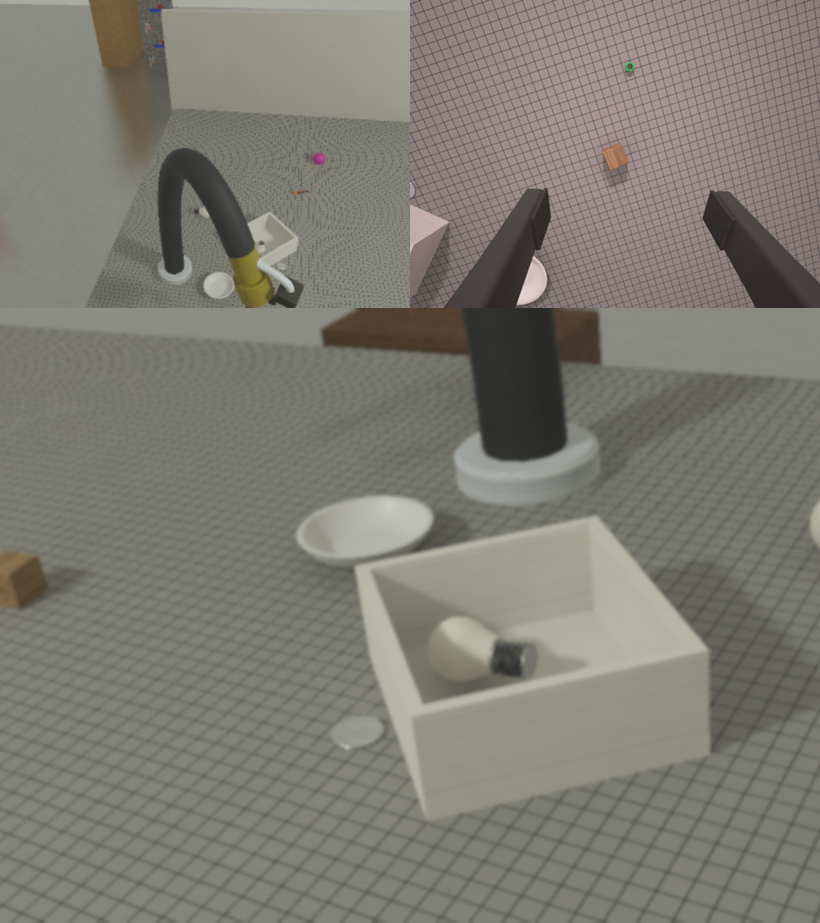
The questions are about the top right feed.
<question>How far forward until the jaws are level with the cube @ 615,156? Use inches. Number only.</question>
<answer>5.9</answer>
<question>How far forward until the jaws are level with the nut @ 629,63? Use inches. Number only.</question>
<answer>8.0</answer>
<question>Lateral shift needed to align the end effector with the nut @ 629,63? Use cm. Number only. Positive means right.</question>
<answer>1.7</answer>
